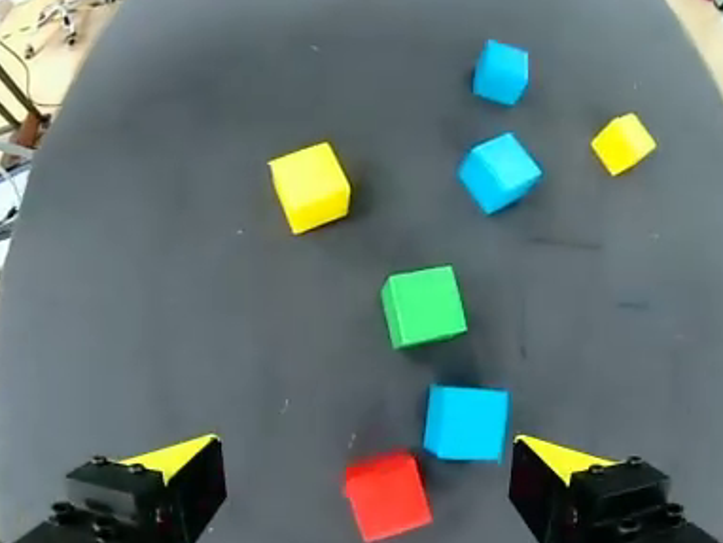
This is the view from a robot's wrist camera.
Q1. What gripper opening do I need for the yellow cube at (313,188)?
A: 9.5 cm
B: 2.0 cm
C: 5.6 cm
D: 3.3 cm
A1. D

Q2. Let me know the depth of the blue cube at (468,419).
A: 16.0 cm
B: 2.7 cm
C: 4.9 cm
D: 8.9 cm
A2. A

